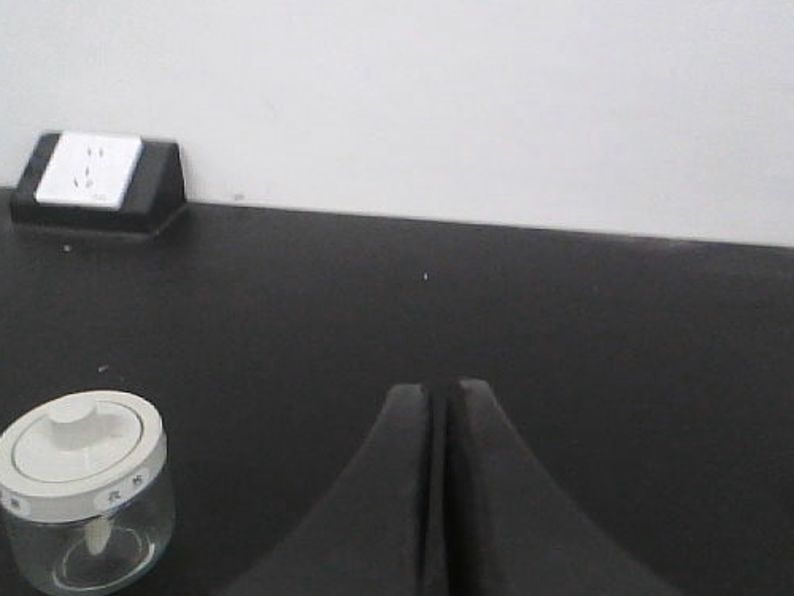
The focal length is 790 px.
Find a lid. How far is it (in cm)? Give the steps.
Pixel: (83, 452)
Endpoints: (65, 395), (92, 515)
Span in pixels = √((92 - 65)² + (515 - 395)²) = 123 px
True span ≈ 6.0 cm
Distance from the camera = focal length × true span / span in pixels = 790 × 6.0 / 123 = 38.5 cm
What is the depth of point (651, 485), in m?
0.496
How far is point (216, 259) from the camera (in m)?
0.740
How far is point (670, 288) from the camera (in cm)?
72.7
